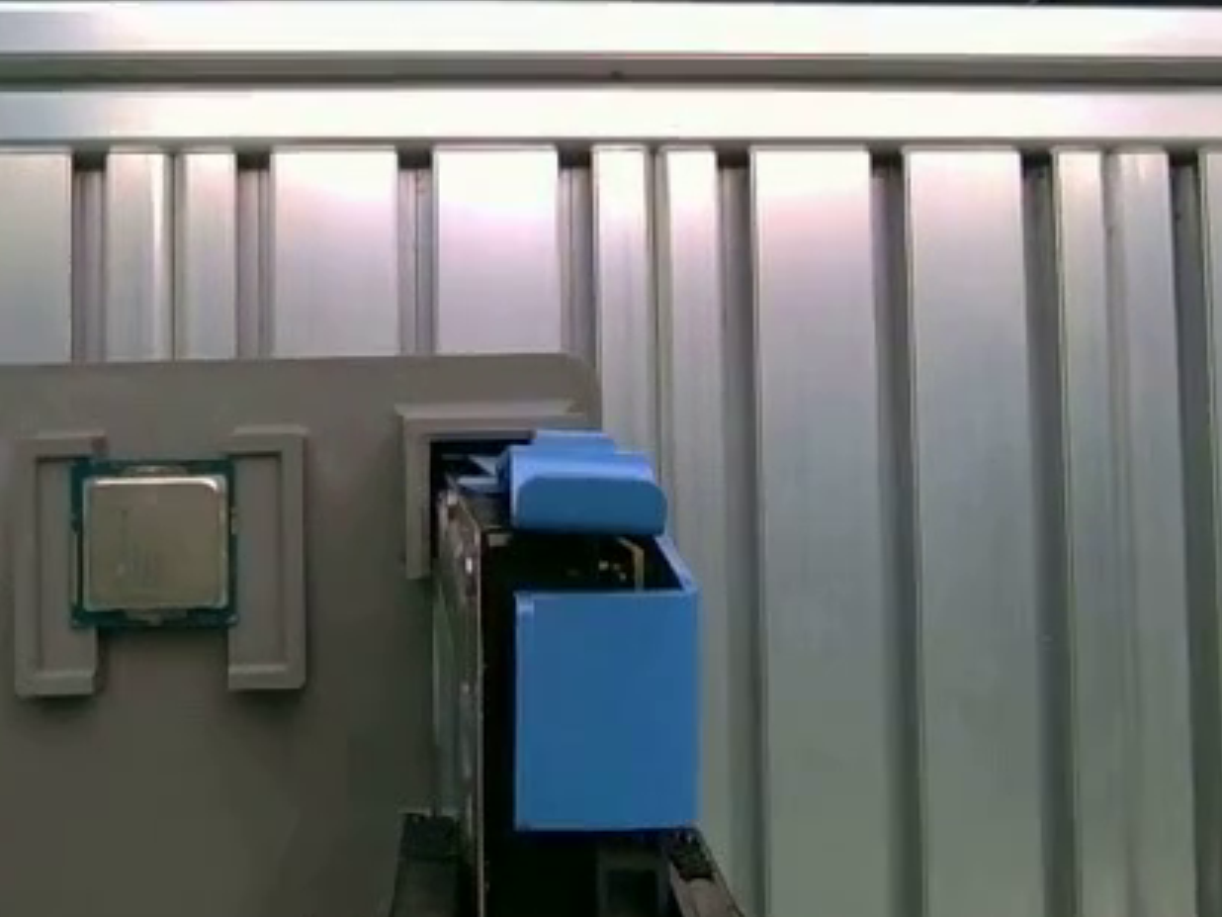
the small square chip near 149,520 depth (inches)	10.4
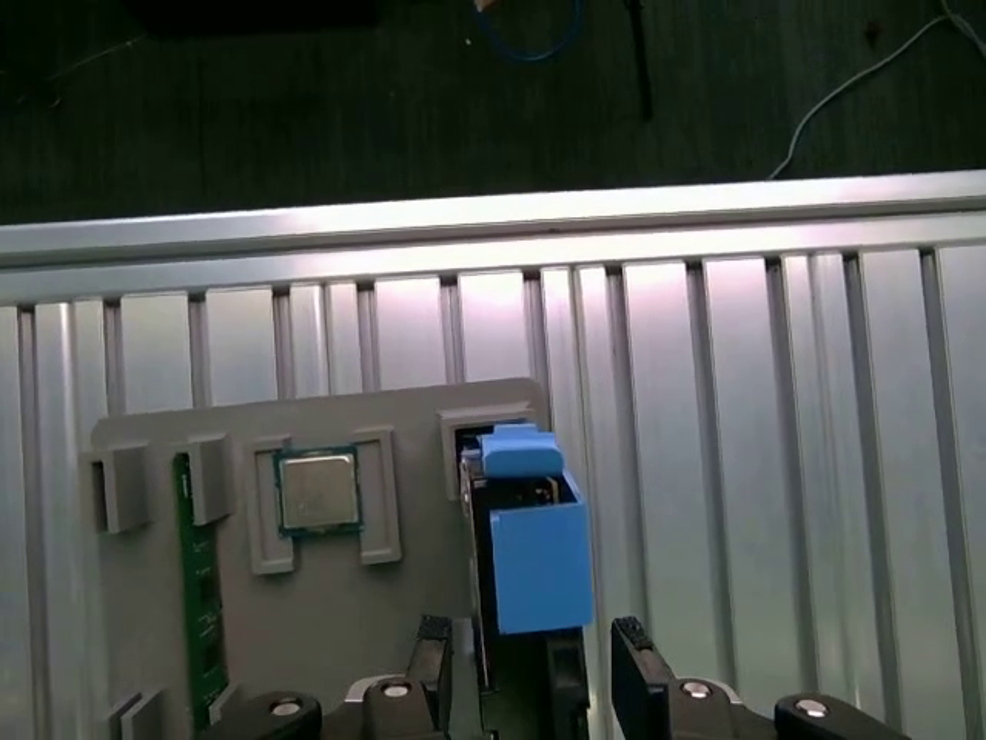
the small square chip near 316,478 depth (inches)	10.4
